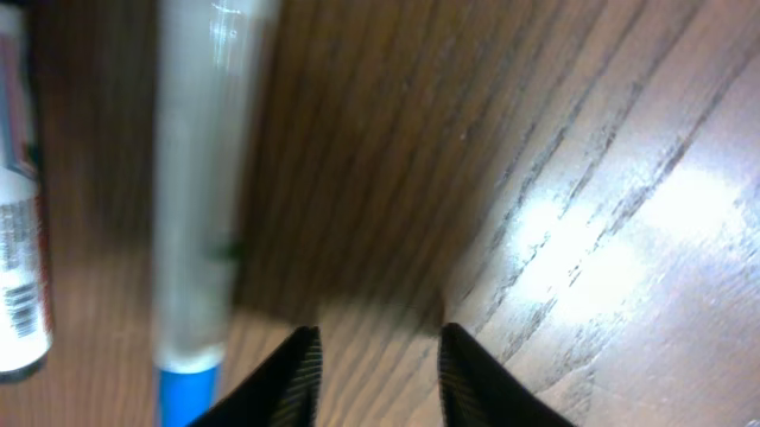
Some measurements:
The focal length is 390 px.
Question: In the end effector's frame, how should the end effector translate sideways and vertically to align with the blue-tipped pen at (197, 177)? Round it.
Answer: left by 4 centimetres; up by 4 centimetres

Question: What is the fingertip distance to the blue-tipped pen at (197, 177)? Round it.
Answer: around 6 centimetres

